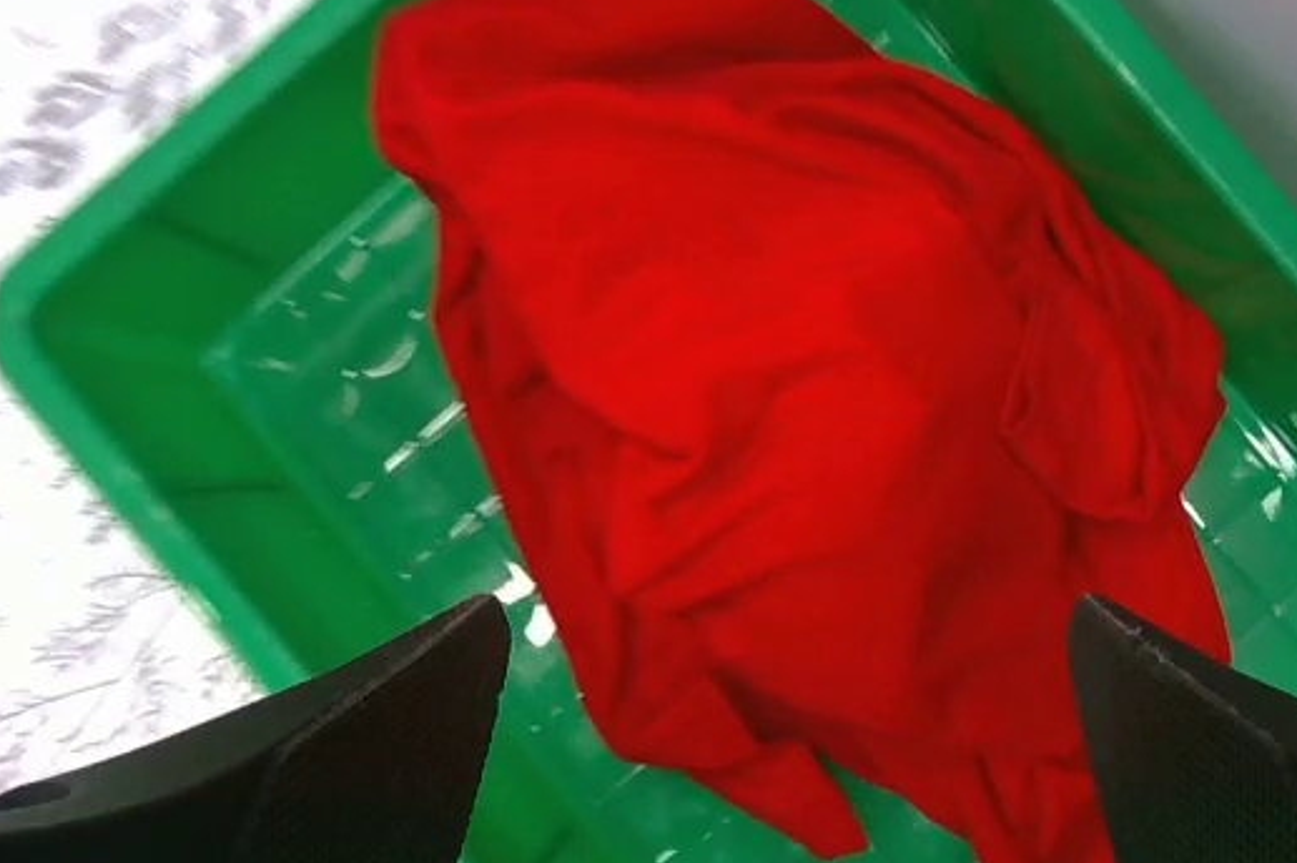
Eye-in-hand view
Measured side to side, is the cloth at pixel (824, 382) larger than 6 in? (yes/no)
Yes.
